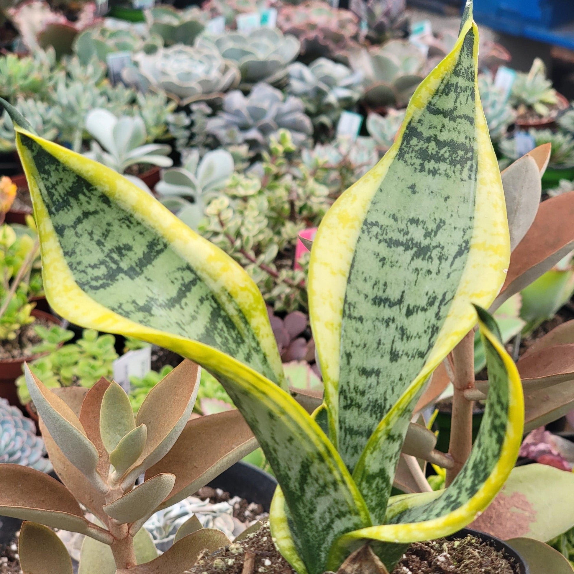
open gripper how much for the curved leaf at (138, 263)? Round it. Answer in a sentence.
My estimate is 6 cm.

Roughly how far is the black plastic pot at (247, 484) from the terracotta pot at (548, 118) in the actual scene? Round it. Answer in a sentence.
It's about 103 cm.

Is the black plastic pot at (247, 484) nearer to the camera than the brown-tinted succulent leaf at (166, 414), or the other way round? Answer in a sentence.
The brown-tinted succulent leaf is closer.

